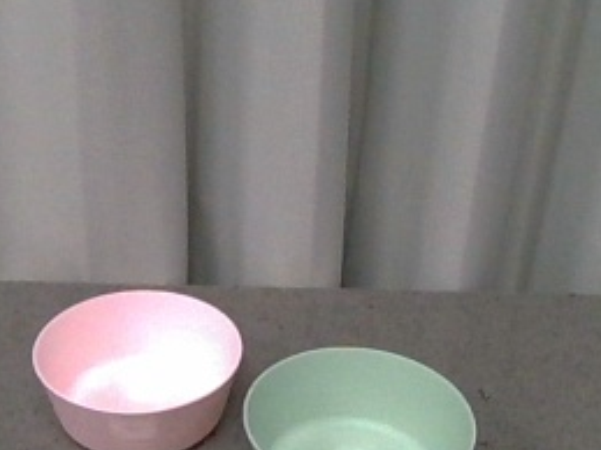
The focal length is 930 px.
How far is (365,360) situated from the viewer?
52.6 centimetres

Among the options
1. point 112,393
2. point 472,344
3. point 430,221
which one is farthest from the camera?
point 430,221

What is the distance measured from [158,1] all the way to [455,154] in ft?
0.755

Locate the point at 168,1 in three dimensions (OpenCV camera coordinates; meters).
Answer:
(-0.084, -0.141, 0.589)

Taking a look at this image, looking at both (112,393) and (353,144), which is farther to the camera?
(353,144)

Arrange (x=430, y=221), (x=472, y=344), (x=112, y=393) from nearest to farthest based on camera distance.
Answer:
(x=112, y=393) < (x=472, y=344) < (x=430, y=221)

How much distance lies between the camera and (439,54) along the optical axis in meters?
0.639

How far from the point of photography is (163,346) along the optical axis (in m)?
0.572

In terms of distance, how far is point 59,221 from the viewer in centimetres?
65.2

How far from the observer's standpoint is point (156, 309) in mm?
572

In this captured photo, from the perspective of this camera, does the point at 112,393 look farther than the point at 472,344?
No

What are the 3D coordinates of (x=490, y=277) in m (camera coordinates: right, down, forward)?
(0.143, 0.041, 0.722)

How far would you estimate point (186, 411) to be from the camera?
0.481 meters

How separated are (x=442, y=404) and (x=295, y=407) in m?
0.080

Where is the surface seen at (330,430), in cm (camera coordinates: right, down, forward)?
(1.7, 11.7, 52.5)

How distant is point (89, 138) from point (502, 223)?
30.8 centimetres

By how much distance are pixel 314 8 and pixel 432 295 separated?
9.02 inches

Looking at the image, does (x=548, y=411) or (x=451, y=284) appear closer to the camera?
(x=548, y=411)

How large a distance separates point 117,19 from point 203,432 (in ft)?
0.853

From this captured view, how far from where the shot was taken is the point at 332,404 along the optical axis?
0.529 m

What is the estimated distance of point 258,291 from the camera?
0.682m

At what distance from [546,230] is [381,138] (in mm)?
155

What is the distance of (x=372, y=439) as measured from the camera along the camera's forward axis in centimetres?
52.2
